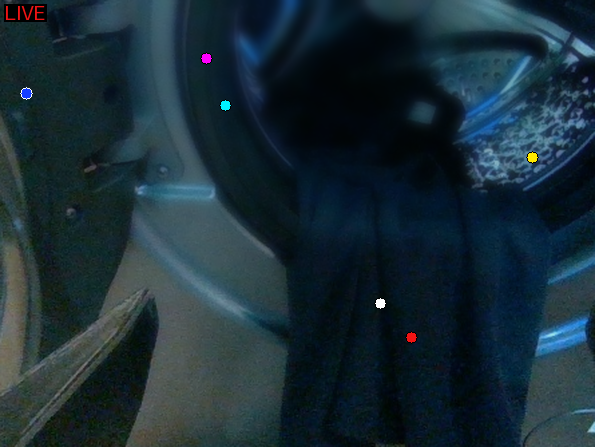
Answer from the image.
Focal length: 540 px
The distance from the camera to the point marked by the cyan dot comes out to 0.35 meters.
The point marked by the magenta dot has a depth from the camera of 0.33 meters.
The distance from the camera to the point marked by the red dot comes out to 0.40 meters.
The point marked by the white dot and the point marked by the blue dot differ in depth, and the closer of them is the point marked by the blue dot.
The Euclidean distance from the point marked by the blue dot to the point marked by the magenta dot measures 0.12 meters.
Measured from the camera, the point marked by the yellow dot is 0.69 meters away.
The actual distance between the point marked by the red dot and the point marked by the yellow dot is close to 0.41 meters.
